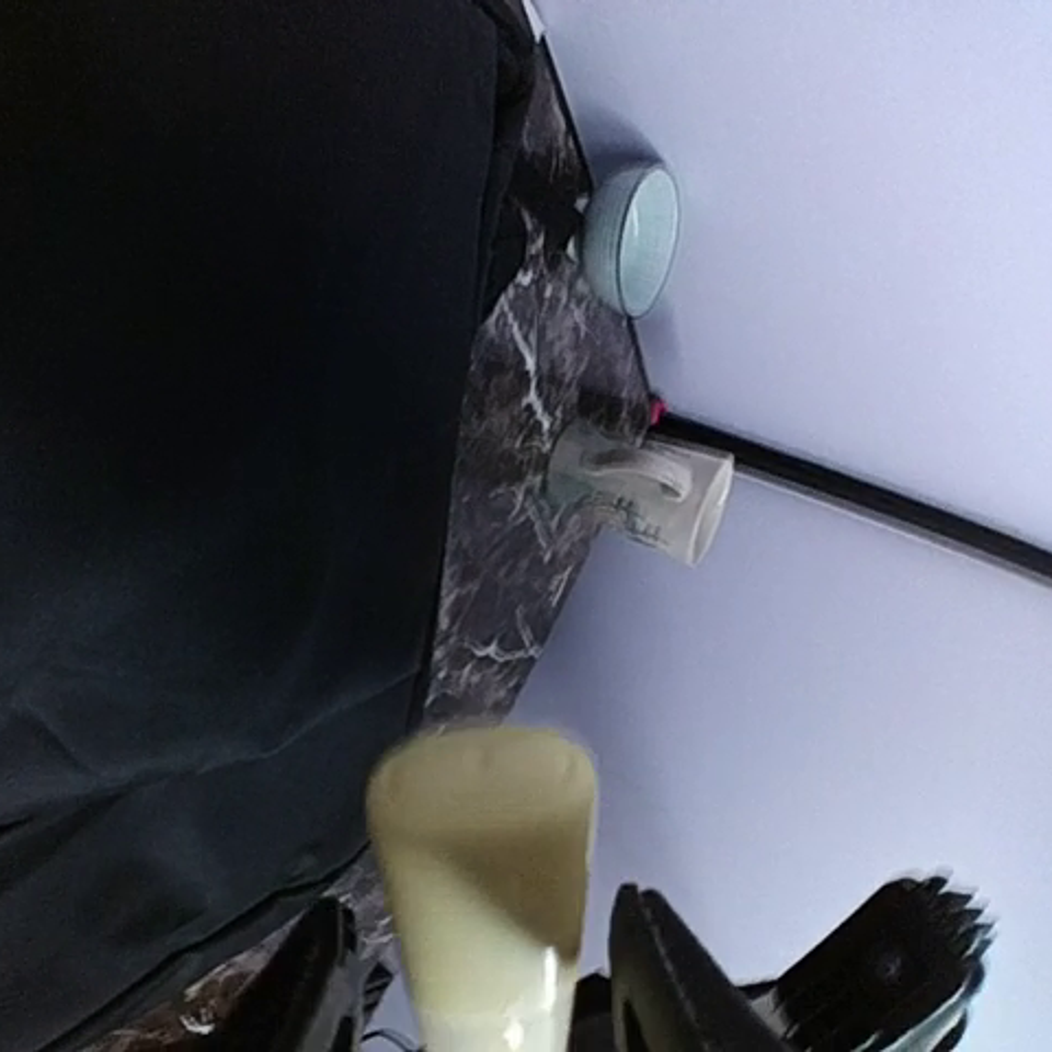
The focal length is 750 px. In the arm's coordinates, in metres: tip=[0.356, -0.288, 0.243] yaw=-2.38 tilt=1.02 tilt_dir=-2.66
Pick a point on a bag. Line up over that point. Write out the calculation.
Bag: pixel (141, 261)
Spot straight below the gripper: (27, 608)
Gap right in the image: about 0.055 m
Gap up in the image: about 0.058 m
Image right, in the arm's axes = (cos(yaw), sin(yaw)) = (cos(-2.38), sin(-2.38)) = (-0.724, -0.690)
Image up, in the arm's axes = (-sin(yaw), cos(yaw)) = (0.690, -0.724)
Move = gap right * image right + gap up * image up = 0.055 * (-0.724, -0.690) + 0.058 * (0.690, -0.724) = (0.000, -0.080) m
Target = tip + move = (0.356, -0.288) + (0.000, -0.080) = (0.356, -0.368) m
Distance to move = sqrt(0.000^2 + (-0.080)^2) = 0.080 m
Lined up before moving (within 0.02 m)? 0.080 >= 0.02, so no
